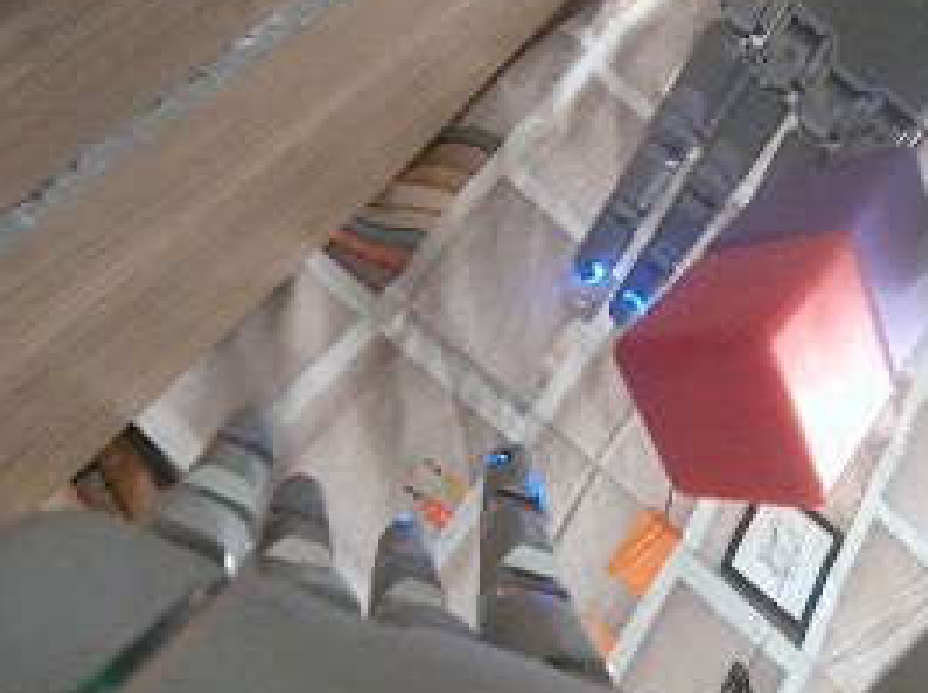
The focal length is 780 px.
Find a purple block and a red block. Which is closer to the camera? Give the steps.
Purple block: pixel (859, 197), depth ≈ 17.9 cm
Red block: pixel (751, 362), depth ≈ 15.2 cm
Depths: 15.2 < 17.9
Answer: red block
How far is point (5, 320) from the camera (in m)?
0.335
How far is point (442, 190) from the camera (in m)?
0.663
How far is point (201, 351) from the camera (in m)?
0.555
